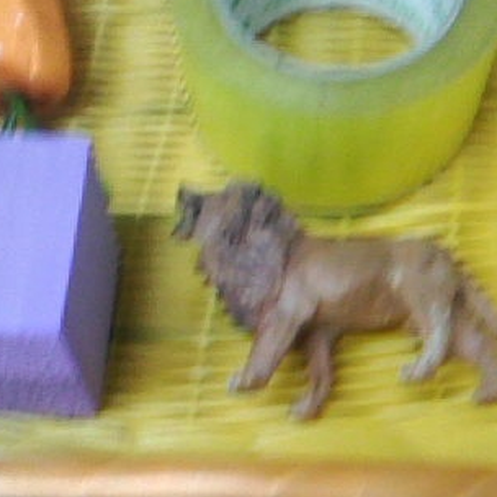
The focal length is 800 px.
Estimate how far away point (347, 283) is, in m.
0.239
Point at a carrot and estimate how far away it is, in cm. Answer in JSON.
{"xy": [13, 51], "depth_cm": 27.5}
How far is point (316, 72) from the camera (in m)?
0.248
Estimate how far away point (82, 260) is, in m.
0.223
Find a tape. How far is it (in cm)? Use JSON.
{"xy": [344, 138], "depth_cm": 25.2}
